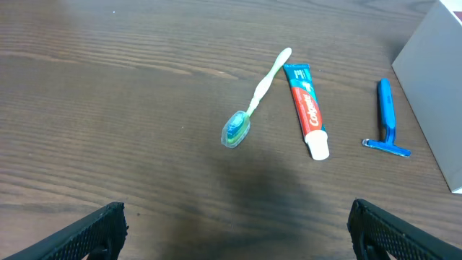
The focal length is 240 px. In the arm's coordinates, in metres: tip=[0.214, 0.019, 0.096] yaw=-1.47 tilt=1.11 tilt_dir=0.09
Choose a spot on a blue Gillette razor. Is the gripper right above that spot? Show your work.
Blue Gillette razor: pixel (385, 145)
Spot straight below the gripper: (225, 258)
Gap right in the picture ≈ 0.158 m
Gap up in the picture ≈ 0.102 m
Picture right, in the arm's axes = (cos(yaw), sin(yaw)) = (cos(-1.47), sin(-1.47)) = (0.101, -0.995)
Picture up, in the arm's axes = (-sin(yaw), cos(yaw)) = (0.995, 0.101)
Move = gap right · picture right + gap up · picture up = 0.158 · (0.101, -0.995) + 0.102 · (0.995, 0.101) = (0.117, -0.147) m
New position = tip + move = (0.214, 0.019) + (0.117, -0.147) = (0.331, -0.128) m
Distance to move = √(0.117² + (-0.147)²) = 0.188 m
Lined up (within 0.02 m)? 0.188 ≥ 0.02, so no
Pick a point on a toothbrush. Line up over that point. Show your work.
Toothbrush: pixel (236, 128)
Spot straight below the gripper: (225, 258)
Gap right in the picture ≈ 0.006 m
Gap up in the picture ≈ 0.113 m
Picture right, in the arm's axes = (cos(yaw), sin(yaw)) = (cos(-1.47), sin(-1.47)) = (0.101, -0.995)
Picture up, in the arm's axes = (-sin(yaw), cos(yaw)) = (0.995, 0.101)
Move = gap right · picture right + gap up · picture up = 0.006 · (0.101, -0.995) + 0.113 · (0.995, 0.101) = (0.113, 0.005) m
New position = tip + move = (0.214, 0.019) + (0.113, 0.005) = (0.327, 0.024) m
Distance to move = √(0.113² + 0.005²) = 0.113 m
Lined up before the move (within 0.02 m)? 0.113 ≥ 0.02, so no
